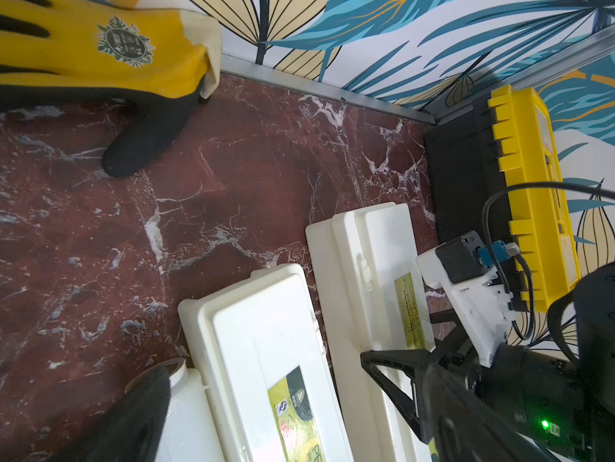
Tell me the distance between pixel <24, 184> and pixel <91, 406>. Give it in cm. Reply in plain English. The segment joining pixel <24, 184> and pixel <91, 406> has a length of 15.6 cm.
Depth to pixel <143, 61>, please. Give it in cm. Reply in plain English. The z-distance from the camera to pixel <143, 61> is 20.8 cm.
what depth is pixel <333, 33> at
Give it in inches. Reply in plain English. Relative to the camera, pixel <333, 33> sits at a depth of 12.9 in.
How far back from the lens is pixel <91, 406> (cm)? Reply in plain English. From the lens, pixel <91, 406> is about 18.0 cm away.
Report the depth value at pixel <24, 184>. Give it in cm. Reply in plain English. The z-distance from the camera to pixel <24, 184> is 17.2 cm.
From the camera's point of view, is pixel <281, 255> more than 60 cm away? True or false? false
